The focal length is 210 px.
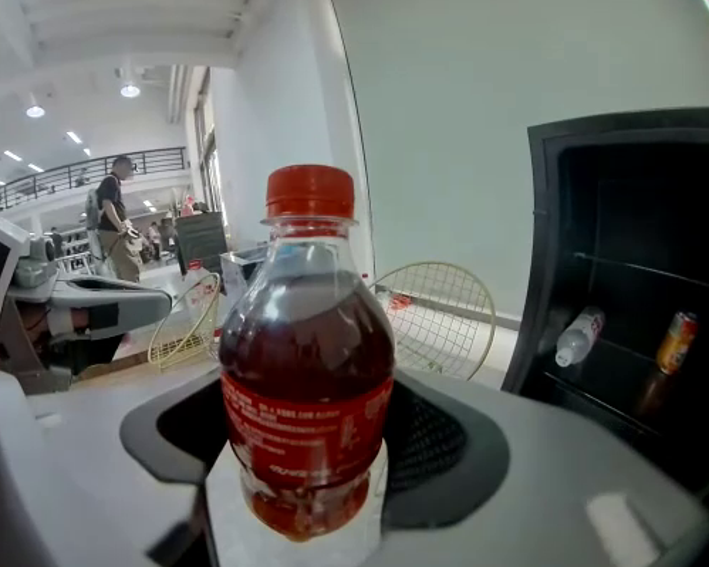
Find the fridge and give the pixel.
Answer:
(634, 212)

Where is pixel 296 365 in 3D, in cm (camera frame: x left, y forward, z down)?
(1.7, 6.1, 2.5)

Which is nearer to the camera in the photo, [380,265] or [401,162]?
[401,162]

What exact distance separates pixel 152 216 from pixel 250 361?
5532 millimetres

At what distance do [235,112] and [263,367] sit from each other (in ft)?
8.512

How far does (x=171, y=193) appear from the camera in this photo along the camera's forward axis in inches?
134.86

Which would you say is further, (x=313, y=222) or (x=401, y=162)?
(x=401, y=162)

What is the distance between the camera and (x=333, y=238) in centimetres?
7.7

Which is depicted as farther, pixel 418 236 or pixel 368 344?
pixel 418 236

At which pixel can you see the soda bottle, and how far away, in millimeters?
[307, 374], 62 millimeters

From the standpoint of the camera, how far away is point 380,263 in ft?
4.342

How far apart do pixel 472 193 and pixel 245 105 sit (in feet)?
6.649

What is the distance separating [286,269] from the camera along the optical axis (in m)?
0.071

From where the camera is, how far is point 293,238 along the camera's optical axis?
72 mm

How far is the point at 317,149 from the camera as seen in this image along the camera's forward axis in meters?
1.044

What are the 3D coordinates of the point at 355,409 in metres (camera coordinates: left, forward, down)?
(-0.002, 0.069, 0.043)

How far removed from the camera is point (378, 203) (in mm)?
1181

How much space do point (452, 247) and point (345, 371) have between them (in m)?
1.048

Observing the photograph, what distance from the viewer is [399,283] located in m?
1.270
